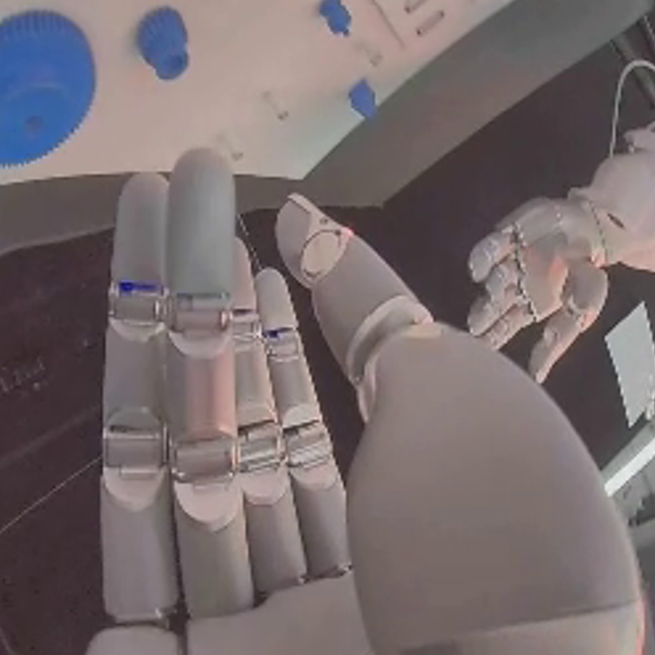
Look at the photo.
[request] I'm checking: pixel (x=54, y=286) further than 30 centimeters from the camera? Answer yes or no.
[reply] Yes
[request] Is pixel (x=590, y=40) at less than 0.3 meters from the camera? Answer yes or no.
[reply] No
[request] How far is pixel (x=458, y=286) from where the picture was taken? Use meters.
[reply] 0.978 meters
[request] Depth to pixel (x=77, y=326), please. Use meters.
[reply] 0.629 meters
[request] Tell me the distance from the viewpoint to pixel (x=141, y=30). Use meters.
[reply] 0.131 meters
